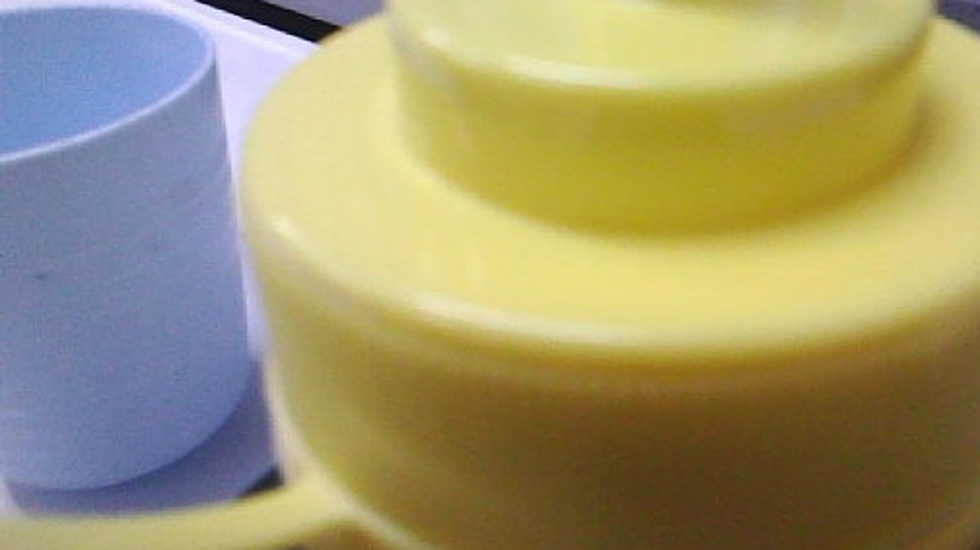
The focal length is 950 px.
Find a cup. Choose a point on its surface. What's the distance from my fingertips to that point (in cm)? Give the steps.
Where the fingertips would meet: at (640, 516), depth ≈ 11.7 cm
Cup: at (123, 323), depth ≈ 17.9 cm
Forward = object depth - fingertip depth = 17.9 - 11.7 = 6.2 cm
Right of the fingertips ≈ -9.4 cm
Down from the fingertips ≈ -1.9 cm
Distance = √(forward² + right² + down²) = √(6.2² + (-9.4)² + (-1.9)²) = 11.4 cm
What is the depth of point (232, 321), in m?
0.210
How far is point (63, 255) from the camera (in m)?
0.163
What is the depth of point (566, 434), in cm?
5.2
